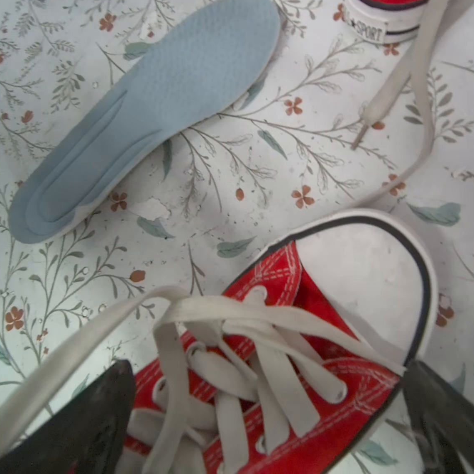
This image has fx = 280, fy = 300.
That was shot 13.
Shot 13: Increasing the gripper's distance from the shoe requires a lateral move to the left.
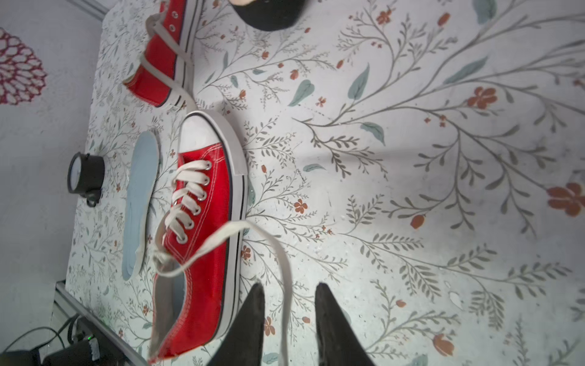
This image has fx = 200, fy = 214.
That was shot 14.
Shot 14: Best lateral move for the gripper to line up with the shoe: left.
